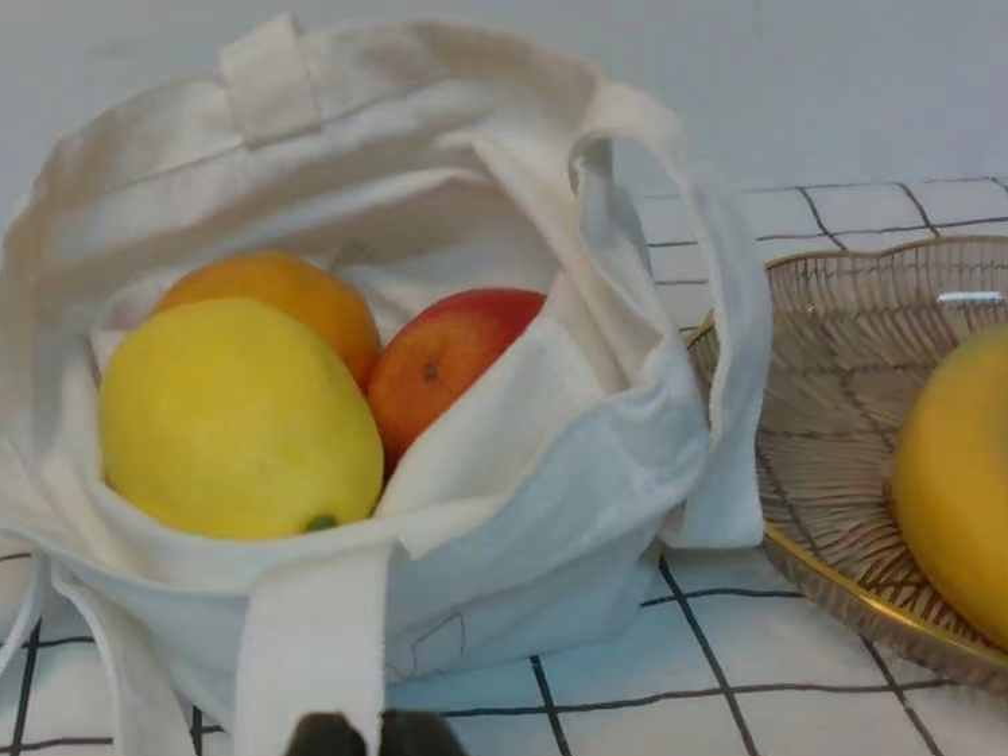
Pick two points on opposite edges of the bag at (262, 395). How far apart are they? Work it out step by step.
Real size: about 18.4 cm
Endpoints: (94, 118), (431, 674)
Size in the image = sqrt((431 - 94)^2 + (674 - 118)^2) = 650 px
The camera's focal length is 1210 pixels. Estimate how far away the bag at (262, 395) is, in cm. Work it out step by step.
Depth = focal length * real size / size in the image = 1210 * 18.4 / 650 = 34.3 cm
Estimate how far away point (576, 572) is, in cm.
30.2
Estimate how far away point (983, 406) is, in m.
0.37
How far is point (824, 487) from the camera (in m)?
0.40
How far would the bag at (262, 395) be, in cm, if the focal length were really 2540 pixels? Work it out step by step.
Depth = focal length * real size / size in the image = 2540 * 18.4 / 650 = 71.9 cm
